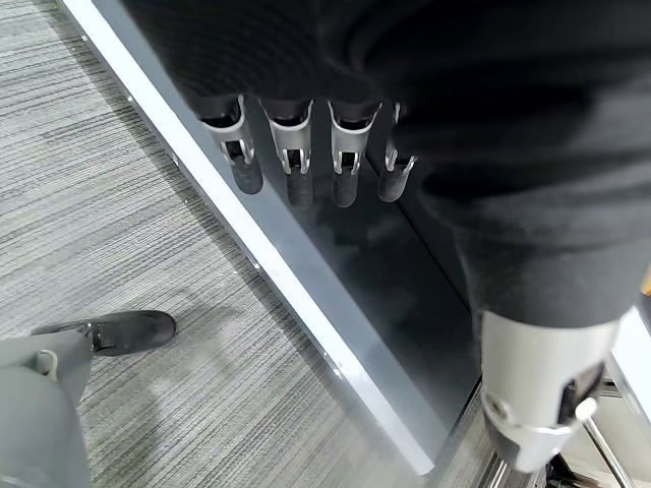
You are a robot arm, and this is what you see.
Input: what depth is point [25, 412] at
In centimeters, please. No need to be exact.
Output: Around 14 centimeters
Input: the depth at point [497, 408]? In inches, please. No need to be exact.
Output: Around 3 inches
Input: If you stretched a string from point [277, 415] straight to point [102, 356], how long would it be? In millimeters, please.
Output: Around 282 millimeters
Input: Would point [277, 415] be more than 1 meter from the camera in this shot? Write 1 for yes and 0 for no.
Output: 0
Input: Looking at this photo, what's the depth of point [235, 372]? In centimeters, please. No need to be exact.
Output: Around 53 centimeters
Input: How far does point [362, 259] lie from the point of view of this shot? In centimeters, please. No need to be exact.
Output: Around 51 centimeters
